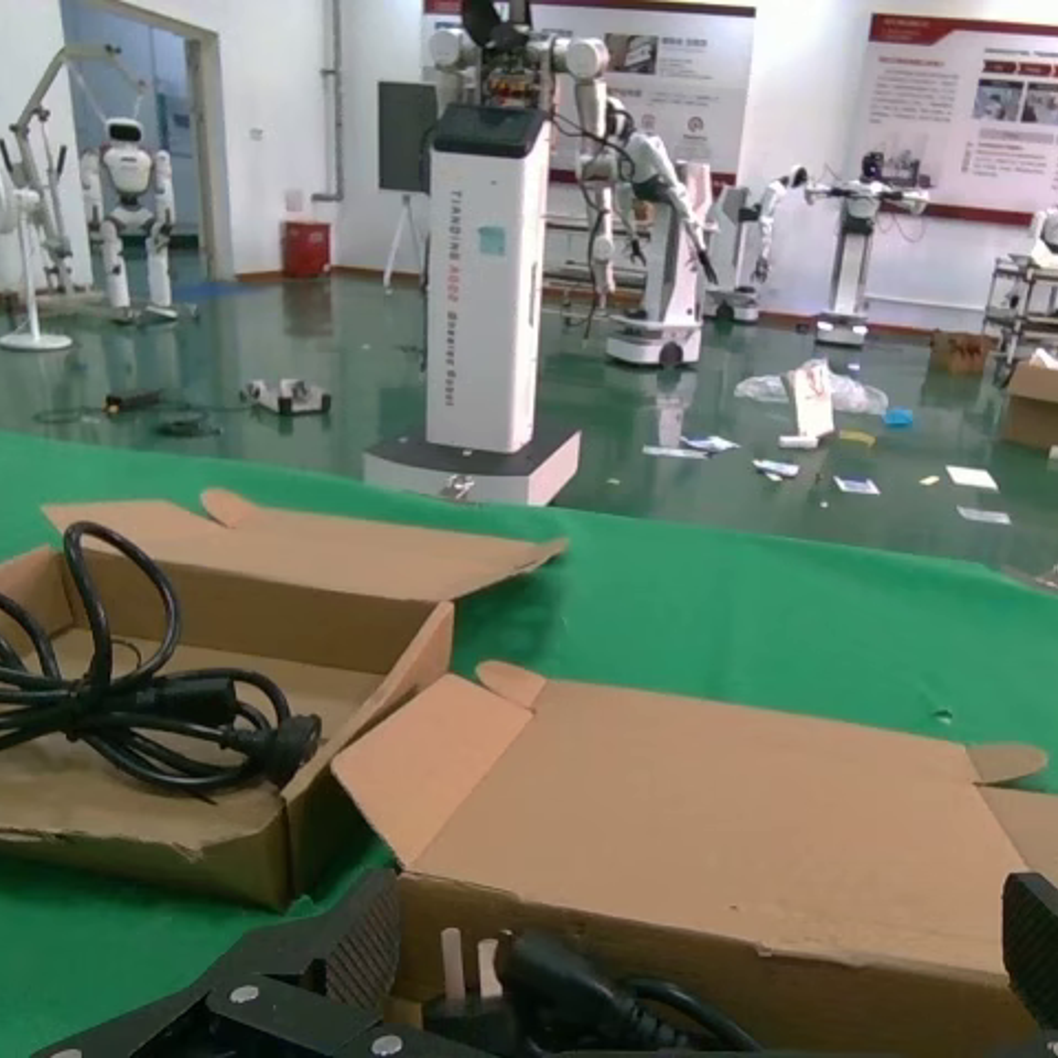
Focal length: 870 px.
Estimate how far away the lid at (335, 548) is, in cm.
55.9
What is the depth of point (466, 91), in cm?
256.2
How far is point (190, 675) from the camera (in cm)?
41.6
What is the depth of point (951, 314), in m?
6.596
